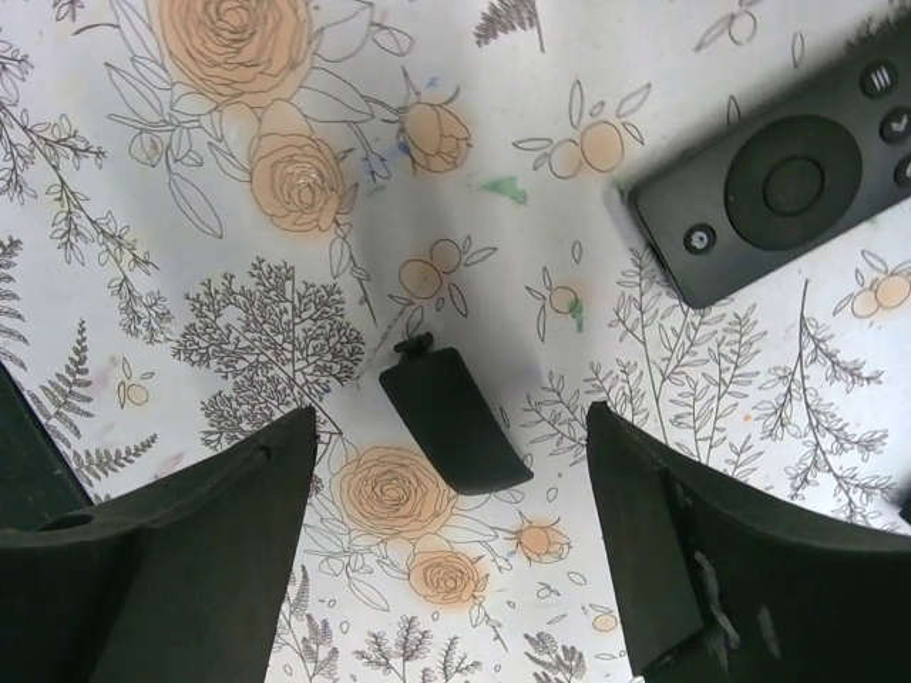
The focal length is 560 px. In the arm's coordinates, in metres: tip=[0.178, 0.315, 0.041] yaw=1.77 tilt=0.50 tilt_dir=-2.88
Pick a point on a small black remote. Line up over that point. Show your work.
Small black remote: pixel (799, 174)
Spot straight below the gripper: (453, 394)
Offset right in the picture: about 0.084 m
Offset up in the picture: about 0.063 m
Picture right, in the arm's axes = (cos(yaw), sin(yaw)) = (cos(1.77), sin(1.77)) = (-0.198, 0.980)
Picture up, in the arm's axes = (-sin(yaw), cos(yaw)) = (-0.980, -0.198)
Move = offset right * picture right + offset up * picture up = 0.084 * (-0.198, 0.980) + 0.063 * (-0.980, -0.198) = (-0.078, 0.070) m
Target = tip + move = (0.178, 0.315) + (-0.078, 0.070) = (0.100, 0.385) m
Length of the move = sqrt((-0.078)^2 + 0.070^2) = 0.105 m
Already lined up (within 0.02 m)? 0.105 >= 0.02, so no
